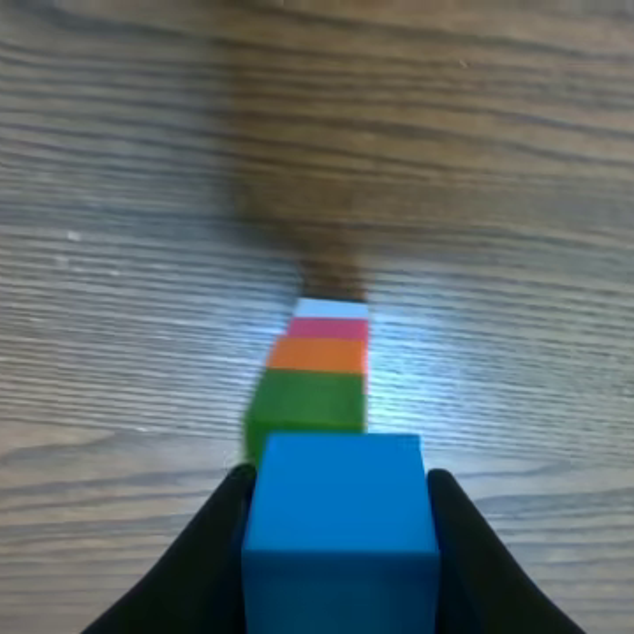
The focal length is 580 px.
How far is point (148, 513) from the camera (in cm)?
24.6
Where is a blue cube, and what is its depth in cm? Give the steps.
Location: (342, 543)
Endpoints: (247, 533), (434, 533)
Span in pixels = 434 − 247 = 187 px
True span ≈ 2.5 cm
Depth = focal length × true span ÷ span in pixels = 580 × 2.5 ÷ 187 = 7.8 cm
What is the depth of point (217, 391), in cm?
22.9
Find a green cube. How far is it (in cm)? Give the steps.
Location: (307, 402)
Endpoints: (247, 417), (363, 417)
Span in pixels = 363 − 247 = 116 px
True span ≈ 2.6 cm
Depth = focal length × true span ÷ span in pixels = 580 × 2.6 ÷ 116 = 13.0 cm
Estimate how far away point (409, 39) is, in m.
0.192
